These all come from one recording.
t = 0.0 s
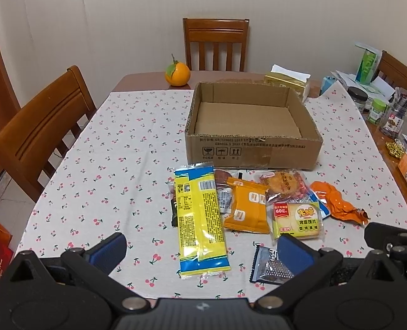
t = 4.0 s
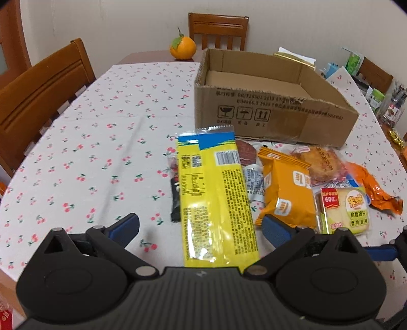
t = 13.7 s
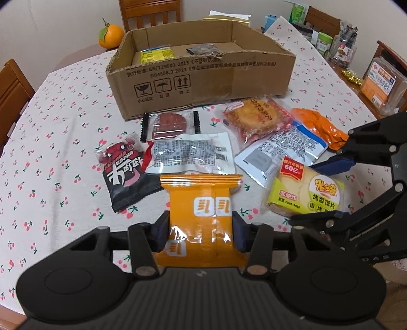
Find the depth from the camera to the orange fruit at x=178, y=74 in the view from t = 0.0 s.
67.4 centimeters
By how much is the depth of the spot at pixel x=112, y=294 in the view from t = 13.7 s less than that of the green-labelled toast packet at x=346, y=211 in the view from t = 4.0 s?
11.5 centimeters
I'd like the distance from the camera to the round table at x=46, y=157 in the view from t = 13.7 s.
20.8 centimeters
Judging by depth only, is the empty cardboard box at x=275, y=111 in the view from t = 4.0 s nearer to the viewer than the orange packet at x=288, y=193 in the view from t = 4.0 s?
no
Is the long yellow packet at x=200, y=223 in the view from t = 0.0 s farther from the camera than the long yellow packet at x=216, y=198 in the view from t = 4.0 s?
yes
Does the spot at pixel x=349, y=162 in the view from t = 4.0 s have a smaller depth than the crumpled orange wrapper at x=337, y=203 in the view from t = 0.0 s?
yes
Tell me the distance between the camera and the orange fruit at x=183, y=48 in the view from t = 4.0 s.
46.7 centimeters
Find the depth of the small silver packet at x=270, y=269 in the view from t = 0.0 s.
28.0 centimeters
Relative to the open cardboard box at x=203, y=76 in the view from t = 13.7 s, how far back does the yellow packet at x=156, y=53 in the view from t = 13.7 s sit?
9.6 centimeters
